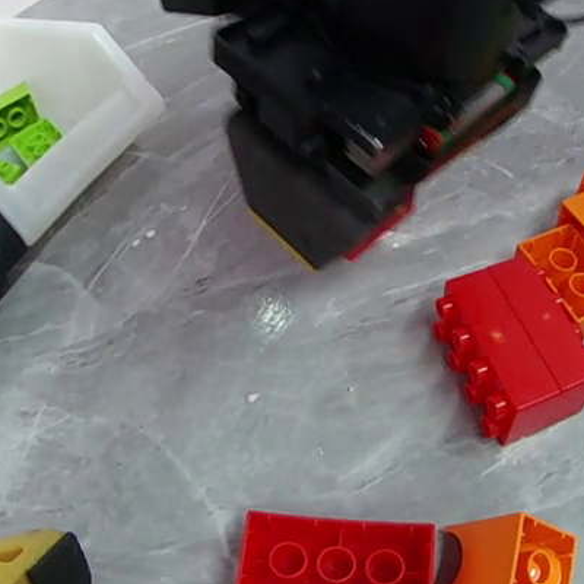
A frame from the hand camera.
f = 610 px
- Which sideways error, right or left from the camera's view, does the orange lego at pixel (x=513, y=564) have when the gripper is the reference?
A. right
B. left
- A
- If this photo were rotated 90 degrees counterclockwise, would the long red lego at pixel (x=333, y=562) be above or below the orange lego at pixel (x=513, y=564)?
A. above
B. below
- B
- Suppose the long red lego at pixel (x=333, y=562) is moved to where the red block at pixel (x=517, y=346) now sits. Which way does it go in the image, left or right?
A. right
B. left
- A
